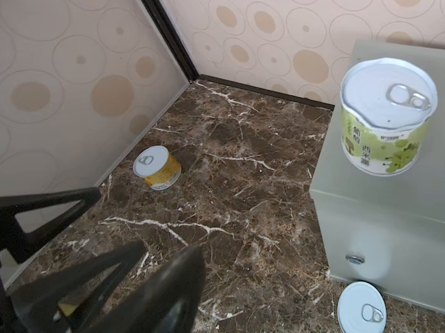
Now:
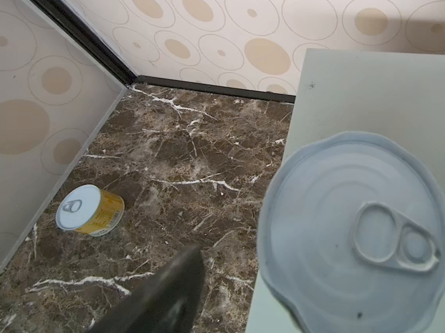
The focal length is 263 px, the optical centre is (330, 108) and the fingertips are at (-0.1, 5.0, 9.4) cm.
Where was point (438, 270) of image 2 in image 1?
[429, 109]
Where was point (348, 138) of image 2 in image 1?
[386, 57]
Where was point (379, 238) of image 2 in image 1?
[400, 95]
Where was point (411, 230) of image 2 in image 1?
[417, 95]
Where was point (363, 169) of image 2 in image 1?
[393, 71]
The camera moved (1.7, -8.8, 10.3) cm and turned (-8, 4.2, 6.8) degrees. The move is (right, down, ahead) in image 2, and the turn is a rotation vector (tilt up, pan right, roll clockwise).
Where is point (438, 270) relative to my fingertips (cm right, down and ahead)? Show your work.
In image 1: (429, 109)
Lens distortion: small
Corrected for the turn = (429, 109) rotated by (8, -4.2, -6.8) degrees = (406, 62)
Shift in y = 62 - 270 = -208 px
Pixels from centre = 62 - 108 = -46 px
Depth = (focal length · move down - pixels from centre · move ahead) / shift = (263 · (-8.8) - (-46) · 10.3) / (-208) = (-2314.4 - (-473.8)) / (-208) = -1840.6 / (-208) = 8.8 cm
Right of the camera ≈ 3.6 cm
Down from the camera ≈ 5.1 cm
From the fingertips = (right, down, depth) - fingertips = (3.6, 5.1, 8.8) - (-0.1, 5.0, 9.4) = (3.7, 0.1, -0.6) cm
Between the fingers? maybe
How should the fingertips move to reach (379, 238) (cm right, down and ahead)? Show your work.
In image 1: (400, 95)
Lens distortion: small
Corrected for the turn = (400, 95) rotated by (8, -4.2, -6.8) degrees = (377, 51)
Shift in y = 51 - 238 = -187 px
Pixels from centre = 51 - 108 = -57 px
Depth = (focal length · move down - pixels from centre · move ahead) / shift = (263 · (-8.8) - (-57) · 10.3) / (-187) = (-2314.4 - (-587.1)) / (-187) = -1727.3 / (-187) = 9.2 cm
Right of the camera ≈ 1.7 cm
Down from the camera ≈ 4.3 cm
From the fingertips = (right, down, depth) - fingertips = (1.7, 4.3, 9.2) - (-0.1, 5.0, 9.4) = (1.8, -0.7, -0.2) cm
Between the fingers? yes
